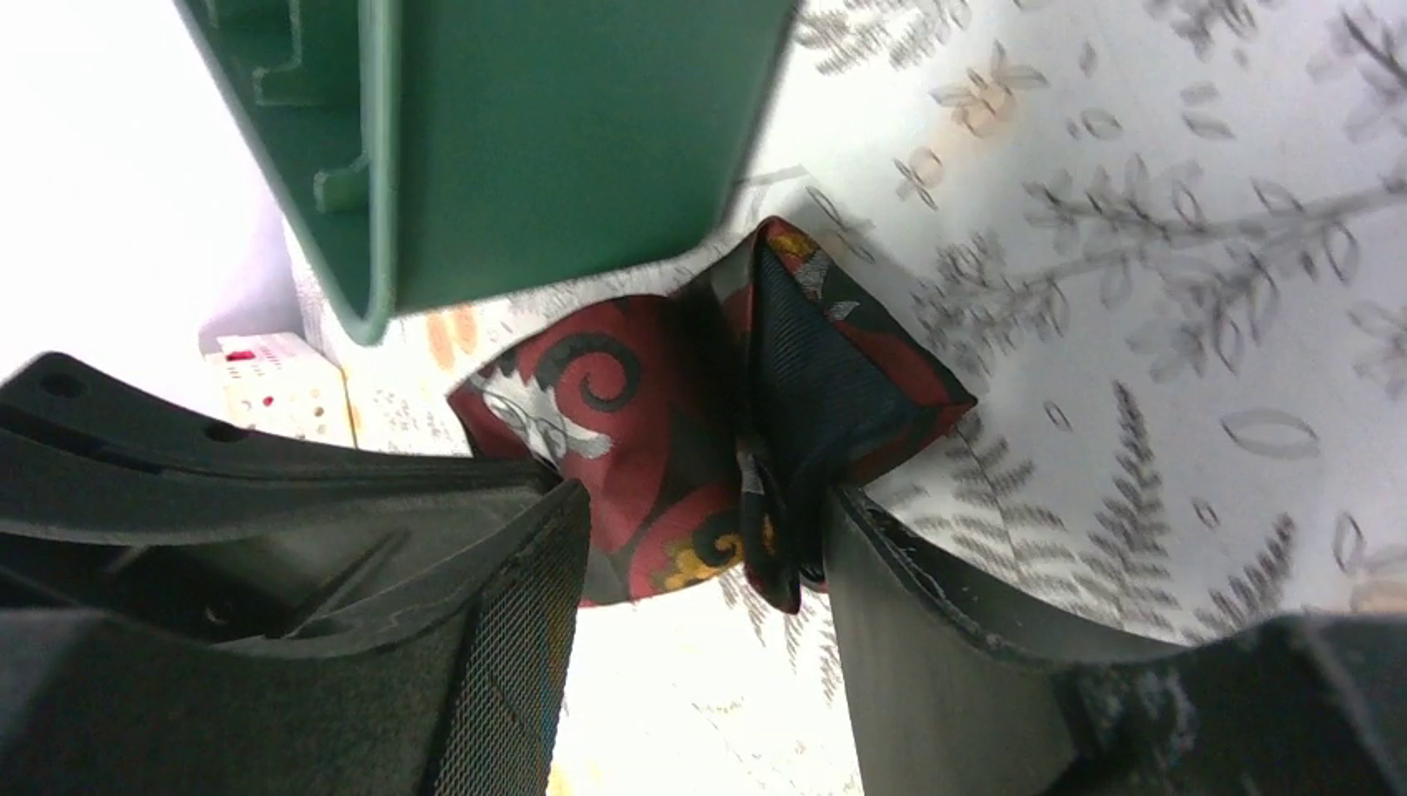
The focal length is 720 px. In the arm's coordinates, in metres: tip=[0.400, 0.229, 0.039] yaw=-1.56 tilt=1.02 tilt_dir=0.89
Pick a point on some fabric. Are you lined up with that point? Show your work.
Fabric: pixel (720, 397)
Where the gripper would land, going straight down: (715, 491)
Gap right in the picture ≈ -0.009 m
Gap up in the picture ≈ 0.017 m
Picture right, in the arm's axes = (cos(yaw), sin(yaw)) = (cos(-1.56), sin(-1.56)) = (0.011, -1.000)
Picture up, in the arm's axes = (-sin(yaw), cos(yaw)) = (1.000, 0.011)
Move = gap right × picture right + gap up × picture up = -0.009 × (0.011, -1.000) + 0.017 × (1.000, 0.011) = (0.017, 0.009) m
New position = tip + move = (0.400, 0.229) + (0.017, 0.009) = (0.417, 0.238) m
Length of the move = √(0.017² + 0.009²) = 0.019 m
Lined up (within 0.02 m)? 0.019 < 0.02, so yes
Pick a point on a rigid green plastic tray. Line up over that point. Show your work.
Rigid green plastic tray: pixel (500, 141)
Where the gripper would land, going straight down: (715, 491)
Gap right in the picture ≈ -0.013 m
Gap up in the picture ≈ 0.068 m
Picture right, in the arm's axes = (cos(yaw), sin(yaw)) = (cos(-1.56), sin(-1.56)) = (0.011, -1.000)
Picture up, in the arm's axes = (-sin(yaw), cos(yaw)) = (1.000, 0.011)
Move = gap right × picture right + gap up × picture up = -0.013 × (0.011, -1.000) + 0.068 × (1.000, 0.011) = (0.068, 0.014) m
New position = tip + move = (0.400, 0.229) + (0.068, 0.014) = (0.468, 0.243) m
Length of the move = √(0.068² + 0.014²) = 0.069 m
Lined up already (within 0.02 m)? 0.069 ≥ 0.02, so no
